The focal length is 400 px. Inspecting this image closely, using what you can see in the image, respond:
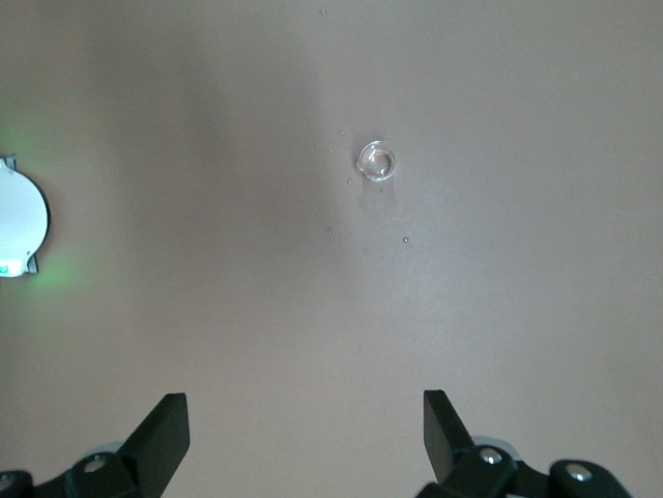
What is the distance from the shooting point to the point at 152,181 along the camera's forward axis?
0.613m

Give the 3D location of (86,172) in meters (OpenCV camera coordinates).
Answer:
(-0.387, -0.122, 0.621)

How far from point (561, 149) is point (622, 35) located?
0.538 feet

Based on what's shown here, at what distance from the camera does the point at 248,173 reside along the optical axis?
1.960 feet

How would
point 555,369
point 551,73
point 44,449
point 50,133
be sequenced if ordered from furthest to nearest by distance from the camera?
point 44,449 > point 50,133 > point 555,369 > point 551,73

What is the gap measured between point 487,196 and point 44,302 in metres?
0.715

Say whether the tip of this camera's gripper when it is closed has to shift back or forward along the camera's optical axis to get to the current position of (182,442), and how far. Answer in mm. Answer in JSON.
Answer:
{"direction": "back", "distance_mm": 21}

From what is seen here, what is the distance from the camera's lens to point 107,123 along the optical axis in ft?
2.002

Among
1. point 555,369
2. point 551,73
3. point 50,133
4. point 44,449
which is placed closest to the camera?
point 551,73

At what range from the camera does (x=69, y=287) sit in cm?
64.3

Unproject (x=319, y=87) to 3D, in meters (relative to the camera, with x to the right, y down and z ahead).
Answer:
(-0.020, -0.234, 0.575)

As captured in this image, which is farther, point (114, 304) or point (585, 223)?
point (114, 304)

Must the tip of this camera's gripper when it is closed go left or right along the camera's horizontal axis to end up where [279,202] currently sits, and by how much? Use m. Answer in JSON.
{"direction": "left", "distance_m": 0.070}

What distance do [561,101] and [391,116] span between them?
0.234 m

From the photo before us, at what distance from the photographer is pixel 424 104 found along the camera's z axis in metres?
0.564

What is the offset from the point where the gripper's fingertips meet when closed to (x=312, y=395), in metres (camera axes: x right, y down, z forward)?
(-0.023, 0.166, 0.458)

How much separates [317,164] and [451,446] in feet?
1.670

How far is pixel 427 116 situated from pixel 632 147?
28.2 centimetres

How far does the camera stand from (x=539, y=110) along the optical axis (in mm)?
551

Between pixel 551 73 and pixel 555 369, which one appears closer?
pixel 551 73

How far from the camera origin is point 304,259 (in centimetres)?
60.2

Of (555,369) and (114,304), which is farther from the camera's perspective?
(114,304)

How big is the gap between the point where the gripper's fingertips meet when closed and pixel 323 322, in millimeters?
448

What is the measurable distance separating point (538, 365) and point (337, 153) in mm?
428

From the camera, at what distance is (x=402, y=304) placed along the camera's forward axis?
1.951 feet

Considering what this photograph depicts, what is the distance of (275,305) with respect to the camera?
613mm

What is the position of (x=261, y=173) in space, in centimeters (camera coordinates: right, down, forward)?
(-10.7, -11.4, 59.6)
